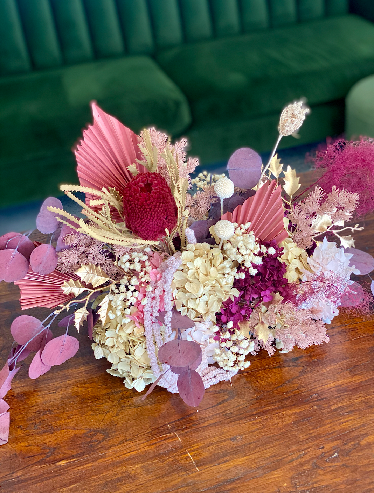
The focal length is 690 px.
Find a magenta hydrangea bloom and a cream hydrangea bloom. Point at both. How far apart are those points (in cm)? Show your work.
Magenta hydrangea bloom: at (255, 287), depth ≈ 84.8 cm
Cream hydrangea bloom: at (123, 350), depth ≈ 88.6 cm
Gap across the image ≈ 18.6 cm
Depth gap = 88.6 − 84.8 = 3.8 cm
Distance = √(gap across the image² + depth gap²) = √(18.6² + 3.8²) = 19.0 cm
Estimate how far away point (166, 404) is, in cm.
89.5
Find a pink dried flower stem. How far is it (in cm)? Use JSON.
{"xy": [154, 311], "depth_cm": 84.7}
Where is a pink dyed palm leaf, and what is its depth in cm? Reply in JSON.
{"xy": [106, 155], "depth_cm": 85.6}
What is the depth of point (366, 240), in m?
1.132
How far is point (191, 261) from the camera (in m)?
0.827
